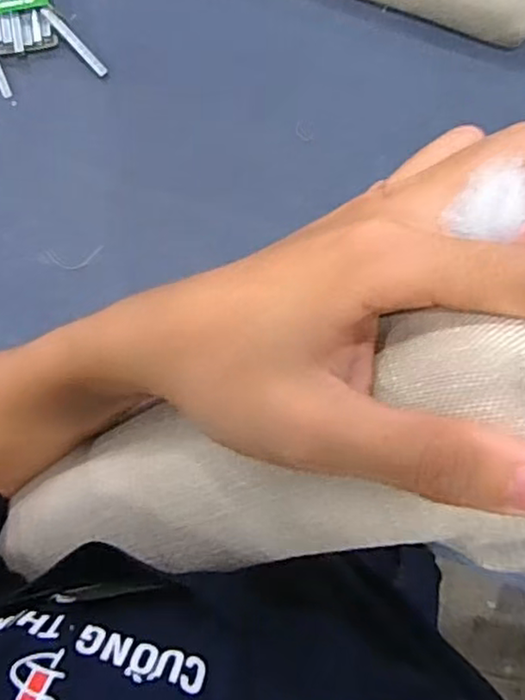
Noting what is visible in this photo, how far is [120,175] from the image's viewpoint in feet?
2.237

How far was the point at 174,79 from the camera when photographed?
26.55 inches

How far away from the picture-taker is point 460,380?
0.165 meters

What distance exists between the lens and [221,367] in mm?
184

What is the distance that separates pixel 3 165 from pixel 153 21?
246mm

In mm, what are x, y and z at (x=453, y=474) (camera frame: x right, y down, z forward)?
(45, 28, 156)

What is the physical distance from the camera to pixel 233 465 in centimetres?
21.6

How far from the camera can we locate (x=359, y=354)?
0.591 ft

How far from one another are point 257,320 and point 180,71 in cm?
59.4

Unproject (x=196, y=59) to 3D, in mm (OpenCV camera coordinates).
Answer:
(-78, -341, 674)

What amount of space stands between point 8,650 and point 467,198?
7.54 inches

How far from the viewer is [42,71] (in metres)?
0.669

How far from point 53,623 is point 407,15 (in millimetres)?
701

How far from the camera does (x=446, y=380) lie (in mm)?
168

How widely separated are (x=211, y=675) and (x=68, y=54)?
67.8cm

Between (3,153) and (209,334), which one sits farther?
(3,153)

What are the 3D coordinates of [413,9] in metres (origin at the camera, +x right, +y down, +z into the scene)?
(0.169, -0.385, 0.667)

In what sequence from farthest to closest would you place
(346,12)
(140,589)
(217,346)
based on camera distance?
(346,12) → (140,589) → (217,346)

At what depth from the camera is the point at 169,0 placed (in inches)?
26.19

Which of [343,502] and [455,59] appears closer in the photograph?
[343,502]

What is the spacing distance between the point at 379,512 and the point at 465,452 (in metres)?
0.041

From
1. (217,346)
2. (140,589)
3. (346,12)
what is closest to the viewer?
(217,346)

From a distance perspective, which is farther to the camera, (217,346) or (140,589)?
(140,589)
